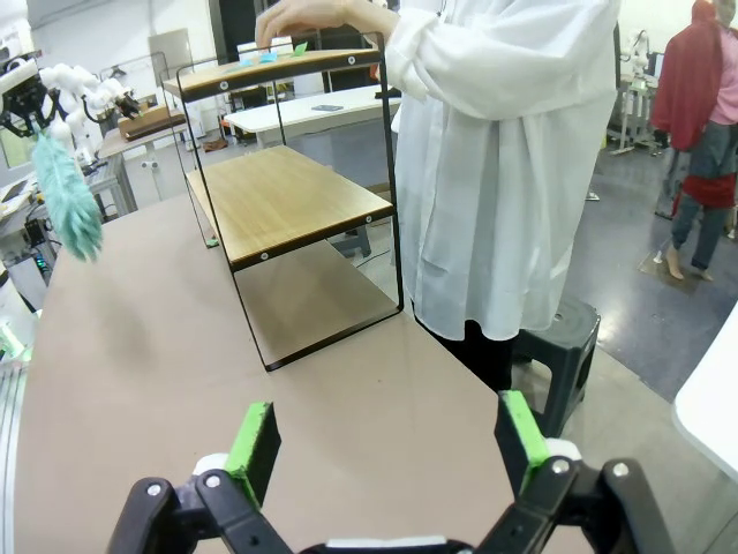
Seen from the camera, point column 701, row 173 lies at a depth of 55.9 in.
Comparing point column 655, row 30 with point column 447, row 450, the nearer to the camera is point column 447, row 450.
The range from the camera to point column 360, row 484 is 14.6 in.
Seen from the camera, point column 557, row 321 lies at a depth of 43.6 in.
